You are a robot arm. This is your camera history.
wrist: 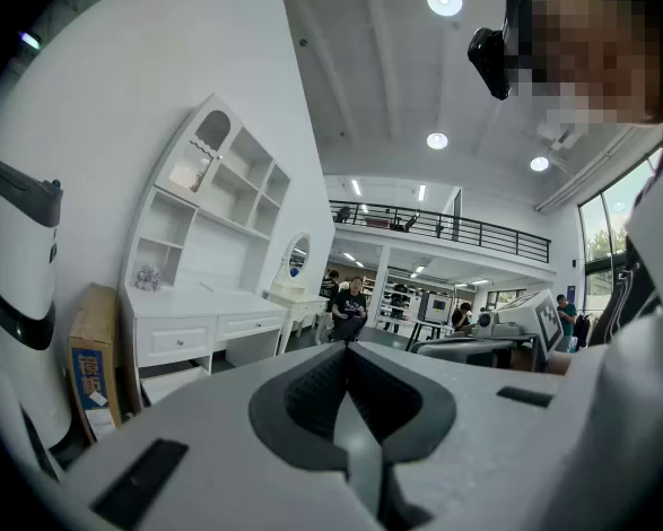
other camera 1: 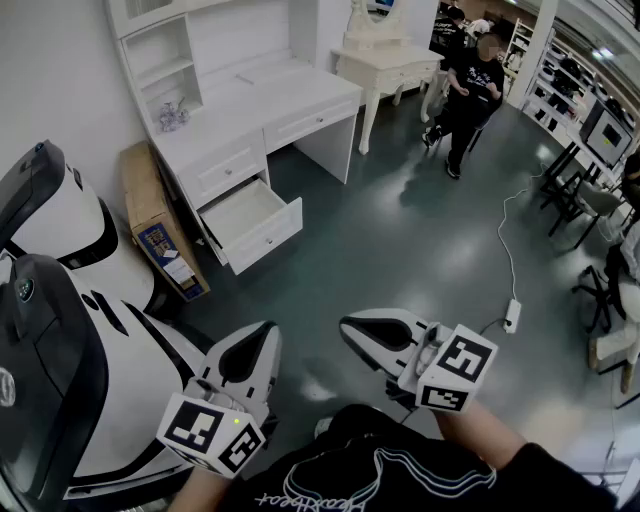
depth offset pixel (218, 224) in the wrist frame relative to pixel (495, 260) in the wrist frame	-2.2 metres
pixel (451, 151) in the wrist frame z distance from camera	3.7 metres
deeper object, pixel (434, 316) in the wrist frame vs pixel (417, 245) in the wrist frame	pixel (417, 245) in the wrist frame
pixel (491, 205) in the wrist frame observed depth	3.9 metres
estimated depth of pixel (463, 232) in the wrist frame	4.0 metres
